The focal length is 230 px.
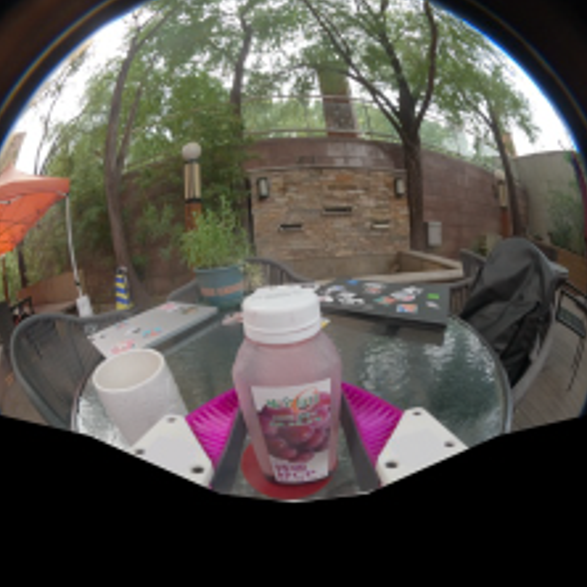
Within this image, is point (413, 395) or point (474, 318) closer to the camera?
point (413, 395)

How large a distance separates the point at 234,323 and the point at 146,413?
0.360m

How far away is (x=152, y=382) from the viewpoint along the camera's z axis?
0.166 meters

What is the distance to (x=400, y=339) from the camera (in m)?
0.388

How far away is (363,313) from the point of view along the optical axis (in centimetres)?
48.8

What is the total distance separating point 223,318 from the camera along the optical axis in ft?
1.796

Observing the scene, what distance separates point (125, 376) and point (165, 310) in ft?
1.348

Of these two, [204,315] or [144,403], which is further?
[204,315]

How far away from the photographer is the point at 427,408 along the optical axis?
0.212 meters

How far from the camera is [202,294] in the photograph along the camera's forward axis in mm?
647

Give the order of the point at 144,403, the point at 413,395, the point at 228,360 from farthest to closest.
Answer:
the point at 228,360 → the point at 413,395 → the point at 144,403

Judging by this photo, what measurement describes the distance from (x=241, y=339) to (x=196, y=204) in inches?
90.14

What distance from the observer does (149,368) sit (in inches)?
8.39

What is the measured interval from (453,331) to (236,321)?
0.478m

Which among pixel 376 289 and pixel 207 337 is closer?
pixel 207 337

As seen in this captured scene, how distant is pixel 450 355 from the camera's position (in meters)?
0.303

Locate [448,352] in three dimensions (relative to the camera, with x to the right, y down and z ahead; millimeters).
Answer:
(258, 100, 312)

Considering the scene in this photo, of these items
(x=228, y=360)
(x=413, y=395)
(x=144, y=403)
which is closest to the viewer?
(x=144, y=403)

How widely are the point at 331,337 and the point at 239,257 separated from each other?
1.142 ft

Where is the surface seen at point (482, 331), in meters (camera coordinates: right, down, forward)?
(0.474, 0.097, 0.423)

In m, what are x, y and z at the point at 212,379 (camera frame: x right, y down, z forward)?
(-0.123, 0.130, 0.319)

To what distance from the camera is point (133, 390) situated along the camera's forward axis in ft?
0.492

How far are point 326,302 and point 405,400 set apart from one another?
0.350 meters
